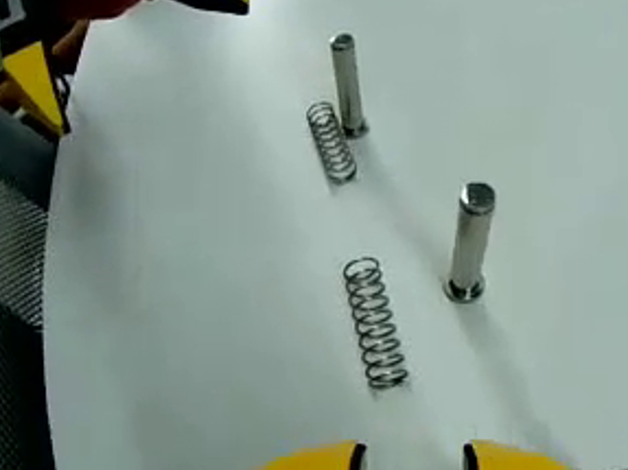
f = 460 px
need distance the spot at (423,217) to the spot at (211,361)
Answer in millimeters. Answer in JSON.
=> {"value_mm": 112}
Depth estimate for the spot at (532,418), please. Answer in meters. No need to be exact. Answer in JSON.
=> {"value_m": 0.14}
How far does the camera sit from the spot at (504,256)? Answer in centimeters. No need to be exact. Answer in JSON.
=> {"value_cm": 18}
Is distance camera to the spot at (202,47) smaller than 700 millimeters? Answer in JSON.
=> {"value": true}
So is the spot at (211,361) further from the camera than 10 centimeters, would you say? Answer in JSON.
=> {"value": true}
